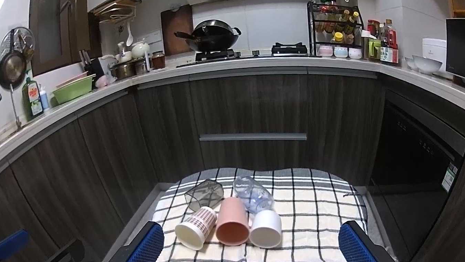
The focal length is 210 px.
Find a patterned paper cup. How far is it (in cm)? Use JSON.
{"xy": [196, 230], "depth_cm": 41.8}
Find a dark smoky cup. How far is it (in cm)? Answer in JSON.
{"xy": [205, 195], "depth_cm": 55.7}
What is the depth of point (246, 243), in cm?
45.3
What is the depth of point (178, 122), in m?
1.15
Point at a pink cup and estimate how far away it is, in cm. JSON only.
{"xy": [233, 224], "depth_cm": 45.8}
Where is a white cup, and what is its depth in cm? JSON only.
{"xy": [266, 229], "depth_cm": 41.2}
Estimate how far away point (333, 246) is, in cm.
42.0
